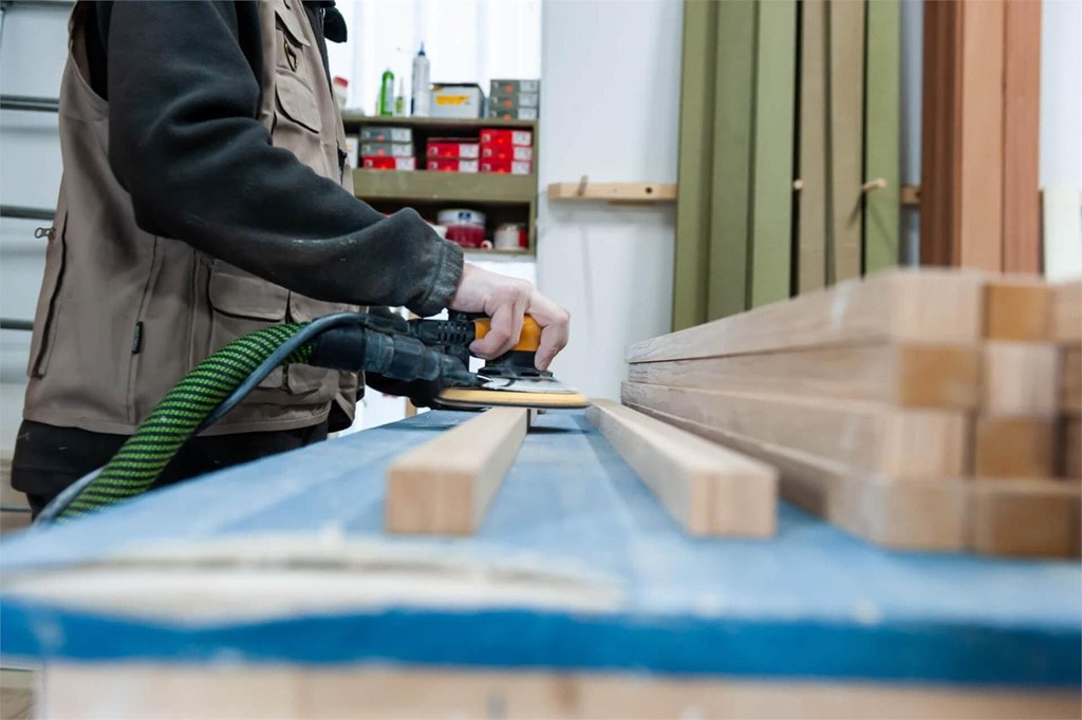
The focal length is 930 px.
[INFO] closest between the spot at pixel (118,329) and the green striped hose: the green striped hose
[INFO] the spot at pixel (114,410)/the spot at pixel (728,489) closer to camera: the spot at pixel (728,489)
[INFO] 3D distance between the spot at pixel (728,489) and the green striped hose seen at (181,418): 0.638 m
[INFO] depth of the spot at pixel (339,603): 0.620 m
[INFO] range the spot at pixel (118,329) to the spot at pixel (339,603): 0.930 m
